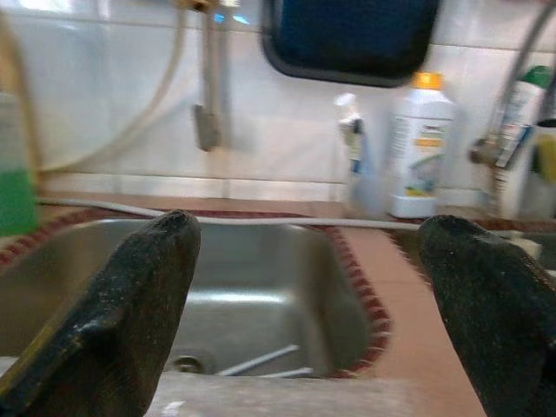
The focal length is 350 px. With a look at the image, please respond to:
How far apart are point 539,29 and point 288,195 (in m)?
0.445

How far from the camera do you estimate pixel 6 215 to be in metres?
0.431

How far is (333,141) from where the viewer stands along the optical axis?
1.989ft

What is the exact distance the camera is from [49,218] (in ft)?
1.652

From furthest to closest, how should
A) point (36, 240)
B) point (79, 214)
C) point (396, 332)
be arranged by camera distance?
point (79, 214) → point (36, 240) → point (396, 332)

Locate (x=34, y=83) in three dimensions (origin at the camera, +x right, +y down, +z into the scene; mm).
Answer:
(-384, -189, 549)

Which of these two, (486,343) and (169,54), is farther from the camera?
(169,54)

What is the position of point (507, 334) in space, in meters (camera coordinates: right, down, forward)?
(0.043, 0.024, 0.065)

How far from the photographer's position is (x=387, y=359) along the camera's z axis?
0.902ft

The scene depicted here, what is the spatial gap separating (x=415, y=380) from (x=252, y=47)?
19.51 inches

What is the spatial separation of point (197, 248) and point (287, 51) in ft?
1.604

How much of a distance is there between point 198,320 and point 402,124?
1.442ft

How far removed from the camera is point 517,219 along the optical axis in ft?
1.937

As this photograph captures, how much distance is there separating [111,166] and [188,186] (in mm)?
131

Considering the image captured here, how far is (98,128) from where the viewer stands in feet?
1.885

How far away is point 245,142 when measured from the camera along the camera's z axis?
597 mm

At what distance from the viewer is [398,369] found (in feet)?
0.868

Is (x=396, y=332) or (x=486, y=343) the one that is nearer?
(x=486, y=343)

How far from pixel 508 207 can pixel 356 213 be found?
10.70 inches

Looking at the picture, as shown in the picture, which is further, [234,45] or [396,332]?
[234,45]

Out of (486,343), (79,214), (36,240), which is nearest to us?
(486,343)

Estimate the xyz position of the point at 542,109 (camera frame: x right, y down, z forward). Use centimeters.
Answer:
(31.8, -11.4, 42.1)

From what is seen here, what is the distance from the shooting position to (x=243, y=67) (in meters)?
0.558
